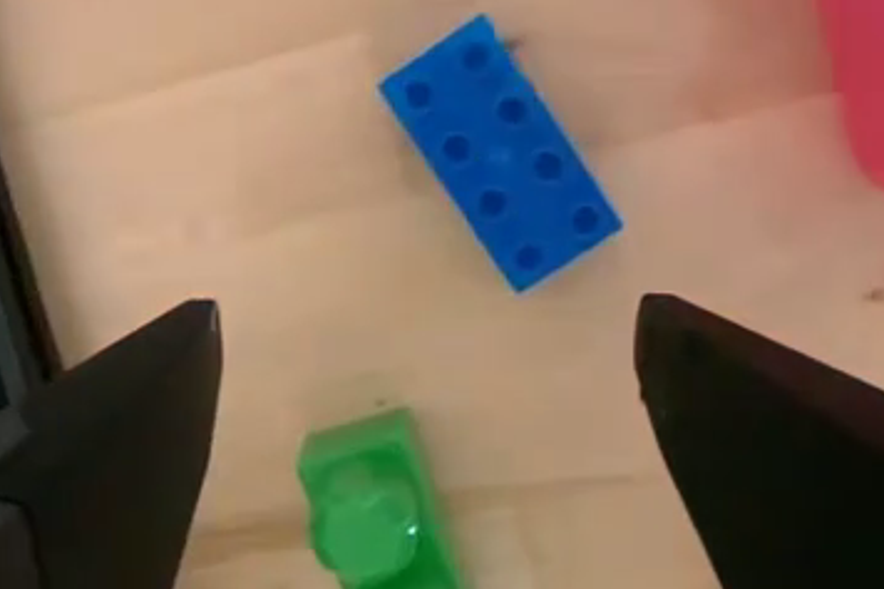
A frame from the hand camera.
Answer left or right: which side of the blue block seen at (473, 115) is the hand on in the photo? Answer: left
Approaching the green block seen at (381, 533): gripper down or up in the image? Answer: down
To drag the green block seen at (381, 533) across to the blue block seen at (473, 115), does it go up or down in the image? Answer: up
